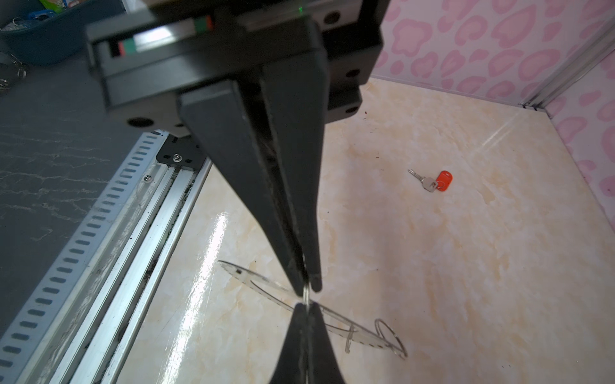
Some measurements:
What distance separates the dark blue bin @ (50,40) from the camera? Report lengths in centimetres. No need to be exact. 40 cm
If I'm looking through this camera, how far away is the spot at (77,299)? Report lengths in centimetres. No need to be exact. 25 cm
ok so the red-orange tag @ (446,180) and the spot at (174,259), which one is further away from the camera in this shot The red-orange tag @ (446,180)
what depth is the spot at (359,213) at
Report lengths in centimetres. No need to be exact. 34 cm
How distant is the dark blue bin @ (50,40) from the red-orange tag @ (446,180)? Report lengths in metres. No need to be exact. 0.77 m
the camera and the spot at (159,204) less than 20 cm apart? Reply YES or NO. NO
